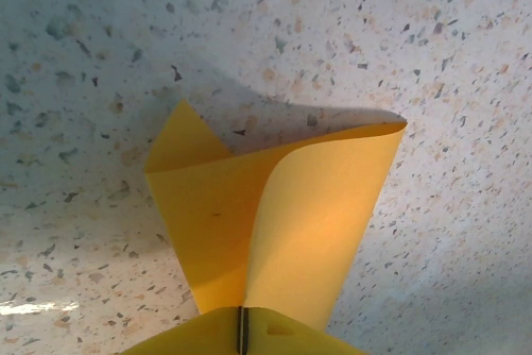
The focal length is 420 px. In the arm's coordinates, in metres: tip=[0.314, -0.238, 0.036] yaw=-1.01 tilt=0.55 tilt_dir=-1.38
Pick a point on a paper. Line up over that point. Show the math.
Paper: at (264, 223)
Spot straight below the gripper: (200, 261)
Offset right in the picture: about 0.017 m
Offset up in the picture: about 0.007 m
Picture right, in the arm's axes = (cos(yaw), sin(yaw)) = (cos(-1.01), sin(-1.01)) = (0.532, -0.847)
Picture up, in the arm's axes = (-sin(yaw), cos(yaw)) = (0.847, 0.532)
Move = offset right * picture right + offset up * picture up = 0.017 * (0.532, -0.847) + 0.007 * (0.847, 0.532) = (0.015, -0.011) m
New position = tip + move = (0.314, -0.238) + (0.015, -0.011) = (0.329, -0.249) m
Length of the move = sqrt(0.015^2 + (-0.011)^2) = 0.019 m
Already lined up (within 0.02 m)? 0.019 < 0.02, so yes
